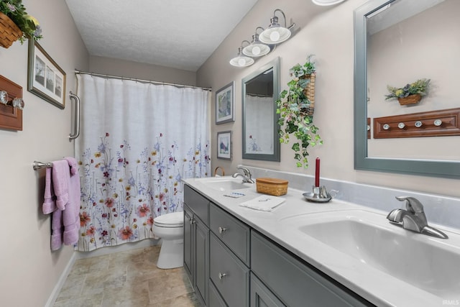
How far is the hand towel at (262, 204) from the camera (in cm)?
107.0
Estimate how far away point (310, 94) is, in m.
1.267
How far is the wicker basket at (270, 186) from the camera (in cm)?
129.5
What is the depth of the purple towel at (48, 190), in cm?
134.6
